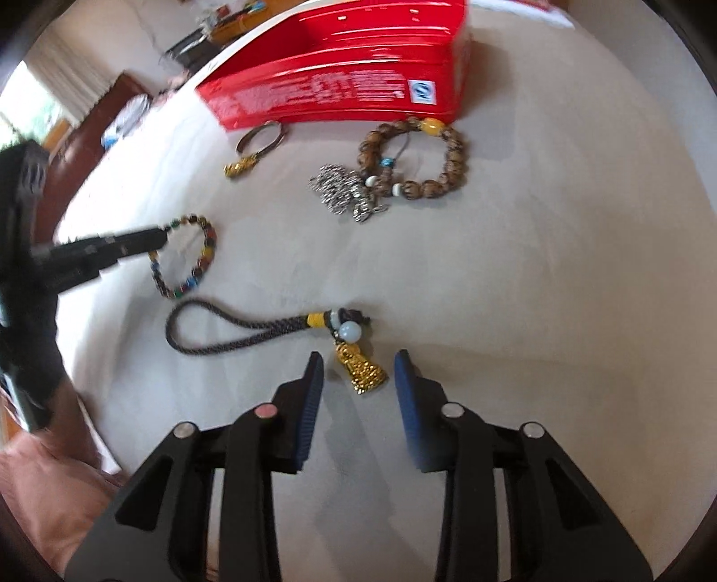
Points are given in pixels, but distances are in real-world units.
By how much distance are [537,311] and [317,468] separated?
0.434ft

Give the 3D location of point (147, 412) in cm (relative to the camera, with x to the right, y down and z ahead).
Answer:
(-15.8, 8.9, 14.4)

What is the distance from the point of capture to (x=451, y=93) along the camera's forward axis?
0.142m

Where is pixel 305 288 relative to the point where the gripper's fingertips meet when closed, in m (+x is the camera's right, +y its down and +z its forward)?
(-0.030, -0.039, 0.018)

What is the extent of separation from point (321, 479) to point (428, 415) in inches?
3.00

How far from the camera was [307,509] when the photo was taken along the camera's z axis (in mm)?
105

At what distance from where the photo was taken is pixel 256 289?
155mm

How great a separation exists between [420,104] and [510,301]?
14.3 cm

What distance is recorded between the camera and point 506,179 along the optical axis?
0.466 ft

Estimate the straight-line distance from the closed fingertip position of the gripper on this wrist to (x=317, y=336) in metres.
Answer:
0.028

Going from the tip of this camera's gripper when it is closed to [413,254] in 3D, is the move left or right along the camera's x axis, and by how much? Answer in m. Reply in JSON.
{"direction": "right", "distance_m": 0.027}

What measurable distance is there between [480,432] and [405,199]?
12.9cm

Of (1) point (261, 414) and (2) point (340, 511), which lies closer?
(1) point (261, 414)

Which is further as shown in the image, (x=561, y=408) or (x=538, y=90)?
(x=538, y=90)

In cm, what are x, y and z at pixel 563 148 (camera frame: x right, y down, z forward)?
(15.1, -10.7, 14.0)

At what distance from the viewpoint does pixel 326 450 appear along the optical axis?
115mm

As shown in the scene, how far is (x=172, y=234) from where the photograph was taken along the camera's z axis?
0.645 feet

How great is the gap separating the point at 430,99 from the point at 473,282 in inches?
5.04

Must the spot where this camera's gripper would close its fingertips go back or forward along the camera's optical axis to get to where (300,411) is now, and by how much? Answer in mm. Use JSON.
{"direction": "back", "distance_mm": 49}

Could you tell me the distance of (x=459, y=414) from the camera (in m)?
0.071

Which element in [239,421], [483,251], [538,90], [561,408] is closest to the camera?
[239,421]

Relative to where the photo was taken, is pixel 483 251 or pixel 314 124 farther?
pixel 314 124

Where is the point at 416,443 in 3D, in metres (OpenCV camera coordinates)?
(0.015, 0.041, 0.066)

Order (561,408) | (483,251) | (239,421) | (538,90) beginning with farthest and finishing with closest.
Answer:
(538,90) → (483,251) → (561,408) → (239,421)

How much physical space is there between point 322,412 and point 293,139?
20.4 centimetres

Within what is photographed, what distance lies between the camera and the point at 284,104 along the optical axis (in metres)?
0.188

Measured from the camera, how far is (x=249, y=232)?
0.564 feet
